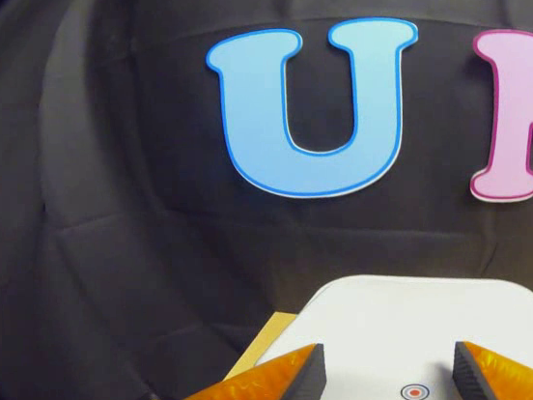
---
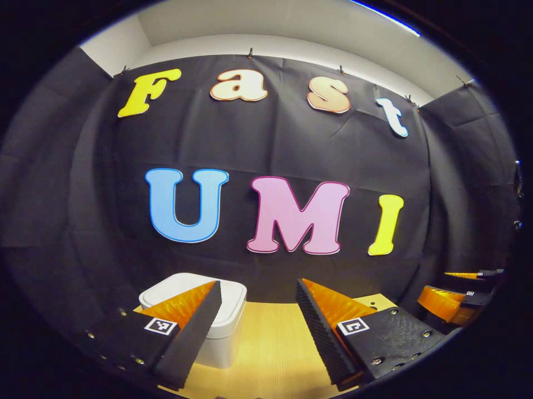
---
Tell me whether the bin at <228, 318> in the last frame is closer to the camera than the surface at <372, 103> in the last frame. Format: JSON {"estimate": true}
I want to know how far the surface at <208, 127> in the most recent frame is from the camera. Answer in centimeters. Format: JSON {"estimate_cm": 61}
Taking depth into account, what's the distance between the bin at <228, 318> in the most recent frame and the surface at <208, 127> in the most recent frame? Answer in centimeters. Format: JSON {"estimate_cm": 68}
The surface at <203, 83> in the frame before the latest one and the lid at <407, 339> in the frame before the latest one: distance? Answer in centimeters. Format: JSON {"estimate_cm": 53}
